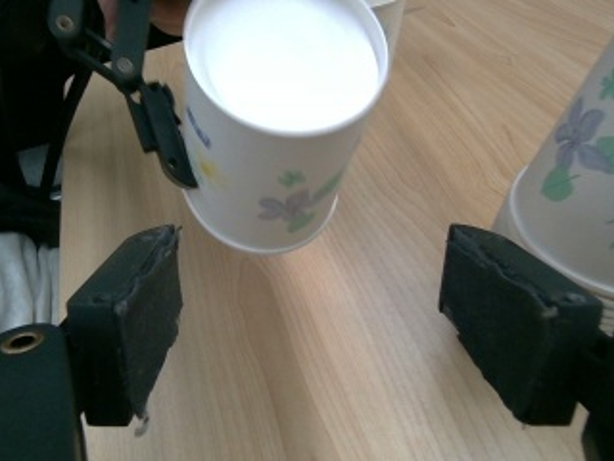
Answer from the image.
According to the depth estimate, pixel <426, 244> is 27.4 cm from the camera.
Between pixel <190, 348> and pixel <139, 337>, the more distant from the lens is pixel <190, 348>.
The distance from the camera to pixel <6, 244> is 28.1 cm.
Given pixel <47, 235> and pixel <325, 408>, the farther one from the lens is pixel <47, 235>.
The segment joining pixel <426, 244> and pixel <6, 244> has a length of 29.0 cm.
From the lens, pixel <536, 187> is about 15.1 cm away.
